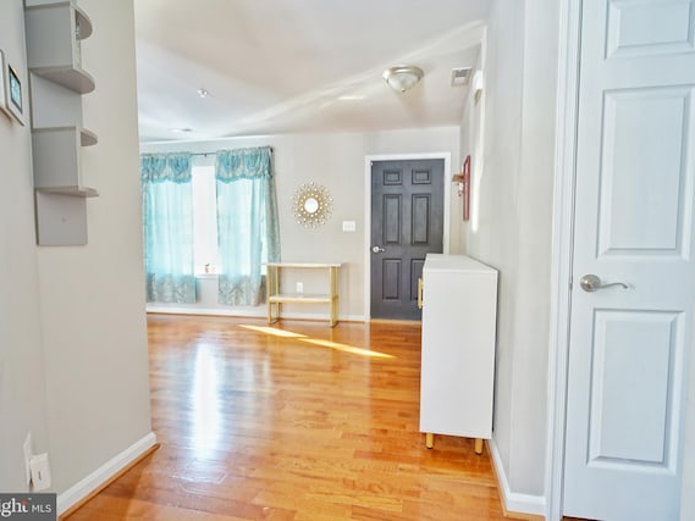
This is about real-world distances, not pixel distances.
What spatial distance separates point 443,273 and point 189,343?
3.06m

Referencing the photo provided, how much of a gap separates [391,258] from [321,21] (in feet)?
9.43

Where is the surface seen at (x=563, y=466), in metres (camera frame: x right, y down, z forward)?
(0.85, 0.81, 1.27)

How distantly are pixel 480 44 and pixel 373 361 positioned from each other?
2610mm

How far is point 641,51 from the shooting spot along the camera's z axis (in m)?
1.13

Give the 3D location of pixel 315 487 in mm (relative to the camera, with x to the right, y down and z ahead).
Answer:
(-136, 1006, 1492)

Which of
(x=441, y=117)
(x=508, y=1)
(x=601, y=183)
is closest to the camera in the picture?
(x=601, y=183)

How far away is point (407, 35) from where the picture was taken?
221 centimetres

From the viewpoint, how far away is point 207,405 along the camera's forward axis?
2.29 meters

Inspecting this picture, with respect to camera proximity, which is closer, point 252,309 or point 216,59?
point 216,59

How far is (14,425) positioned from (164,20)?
89.2 inches

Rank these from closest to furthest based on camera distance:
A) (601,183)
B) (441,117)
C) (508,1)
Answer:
(601,183) < (508,1) < (441,117)

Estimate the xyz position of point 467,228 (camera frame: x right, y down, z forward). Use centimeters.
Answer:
(118, -31, 322)

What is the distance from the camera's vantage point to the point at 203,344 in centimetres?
361

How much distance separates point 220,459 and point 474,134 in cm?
271

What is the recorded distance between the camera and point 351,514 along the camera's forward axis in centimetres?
134

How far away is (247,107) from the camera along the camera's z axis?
3.58 meters

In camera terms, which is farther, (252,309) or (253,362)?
(252,309)

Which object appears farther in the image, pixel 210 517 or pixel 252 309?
pixel 252 309

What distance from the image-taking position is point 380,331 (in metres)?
4.05

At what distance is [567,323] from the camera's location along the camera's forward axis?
49.0 inches

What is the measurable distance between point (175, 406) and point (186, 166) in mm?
3568

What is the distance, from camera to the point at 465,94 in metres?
3.09
